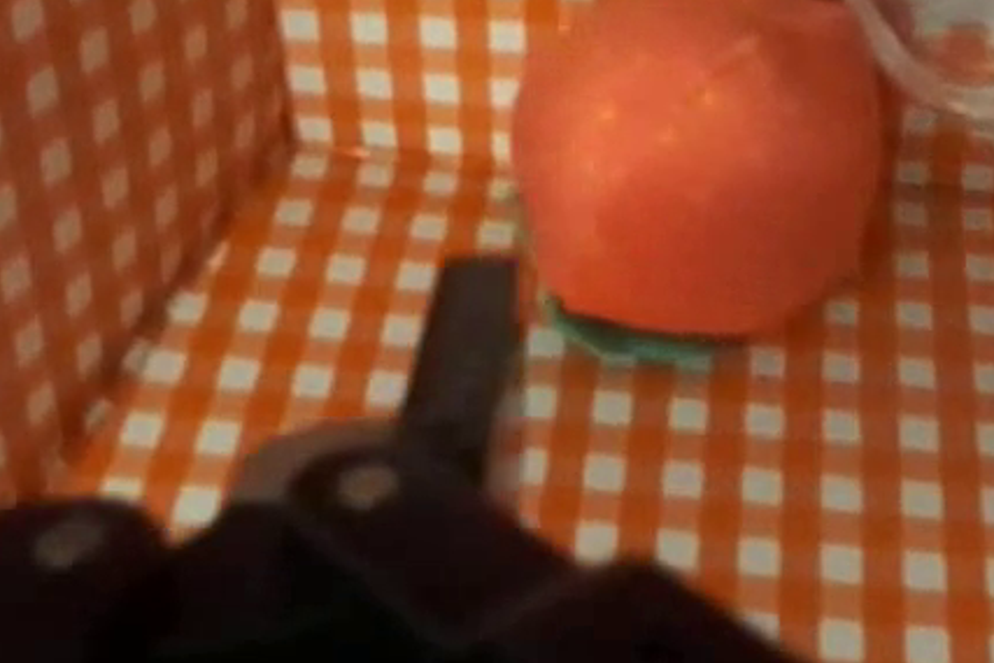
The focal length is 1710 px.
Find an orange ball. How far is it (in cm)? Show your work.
Pixel: (697, 138)
Opposite edges: (510, 159), (885, 159)
Size in pixels = 885 - 510 = 375 px
Actual size ≈ 5.0 cm
Depth = focal length · actual size / size in pixels = 1710 · 5.0 / 375 = 22.8 cm
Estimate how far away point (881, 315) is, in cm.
24.5
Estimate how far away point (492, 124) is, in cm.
27.5
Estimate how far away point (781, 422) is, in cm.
23.0
